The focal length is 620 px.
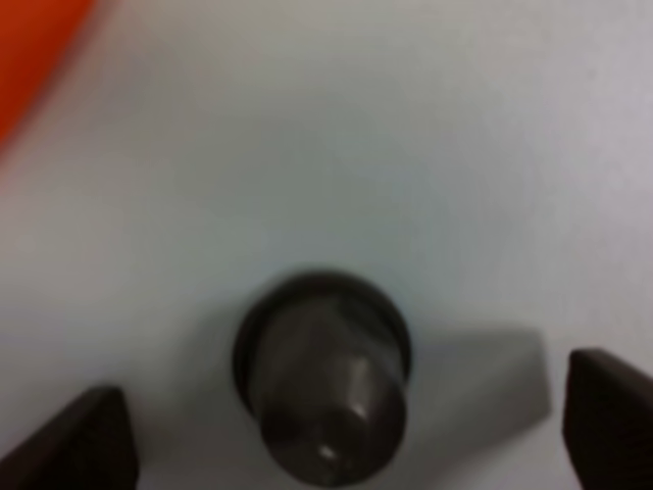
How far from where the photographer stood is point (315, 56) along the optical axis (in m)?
0.11

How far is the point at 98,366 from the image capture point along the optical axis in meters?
0.12

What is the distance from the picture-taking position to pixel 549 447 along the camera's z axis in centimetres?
12.6

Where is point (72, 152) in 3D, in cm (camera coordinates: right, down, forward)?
(-4.5, -1.6, 11.1)

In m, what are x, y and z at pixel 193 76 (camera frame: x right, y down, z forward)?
(-0.023, -0.029, 0.111)

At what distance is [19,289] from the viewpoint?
0.375 feet

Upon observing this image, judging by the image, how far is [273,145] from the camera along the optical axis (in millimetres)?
113

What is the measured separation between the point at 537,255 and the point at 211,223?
62 millimetres

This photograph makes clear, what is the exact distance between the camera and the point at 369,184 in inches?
4.56

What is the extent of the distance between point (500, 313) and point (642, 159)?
0.04 metres

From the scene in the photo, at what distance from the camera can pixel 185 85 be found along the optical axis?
111 mm

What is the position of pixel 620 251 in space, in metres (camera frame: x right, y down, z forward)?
(0.057, 0.002, 0.121)

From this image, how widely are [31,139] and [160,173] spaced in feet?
0.07

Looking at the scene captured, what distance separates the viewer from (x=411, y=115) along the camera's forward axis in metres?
0.11

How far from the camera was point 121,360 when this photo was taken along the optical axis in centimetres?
11.8

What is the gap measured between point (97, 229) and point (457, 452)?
0.269 feet

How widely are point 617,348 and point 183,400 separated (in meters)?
0.09

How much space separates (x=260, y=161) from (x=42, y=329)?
0.167 feet
